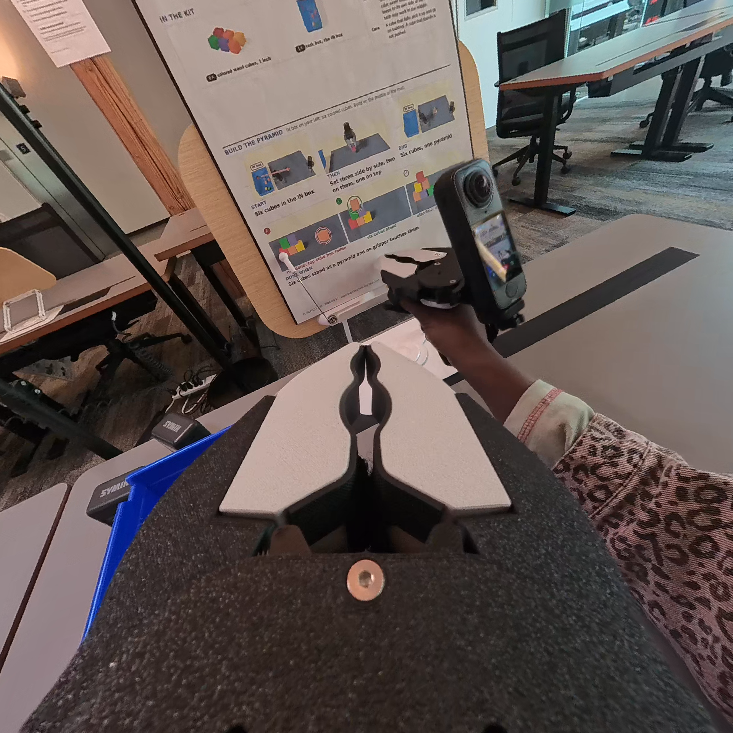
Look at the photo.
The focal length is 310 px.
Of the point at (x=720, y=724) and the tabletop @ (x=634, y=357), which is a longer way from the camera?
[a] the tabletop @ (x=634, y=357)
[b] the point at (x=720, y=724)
[a] the tabletop @ (x=634, y=357)
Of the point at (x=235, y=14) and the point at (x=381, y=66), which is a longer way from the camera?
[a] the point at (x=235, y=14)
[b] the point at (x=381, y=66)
[b] the point at (x=381, y=66)
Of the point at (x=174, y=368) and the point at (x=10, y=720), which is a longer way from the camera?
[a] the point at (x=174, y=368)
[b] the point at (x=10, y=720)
[a] the point at (x=174, y=368)
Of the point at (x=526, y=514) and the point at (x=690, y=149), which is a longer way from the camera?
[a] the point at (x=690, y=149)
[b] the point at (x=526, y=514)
[a] the point at (x=690, y=149)
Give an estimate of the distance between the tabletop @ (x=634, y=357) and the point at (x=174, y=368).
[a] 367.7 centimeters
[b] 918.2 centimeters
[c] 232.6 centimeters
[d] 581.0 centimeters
[c] 232.6 centimeters
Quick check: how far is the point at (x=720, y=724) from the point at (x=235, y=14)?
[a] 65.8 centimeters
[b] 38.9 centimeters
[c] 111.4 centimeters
[a] 65.8 centimeters
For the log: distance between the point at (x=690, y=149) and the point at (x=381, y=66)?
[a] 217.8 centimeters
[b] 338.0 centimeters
[b] 338.0 centimeters
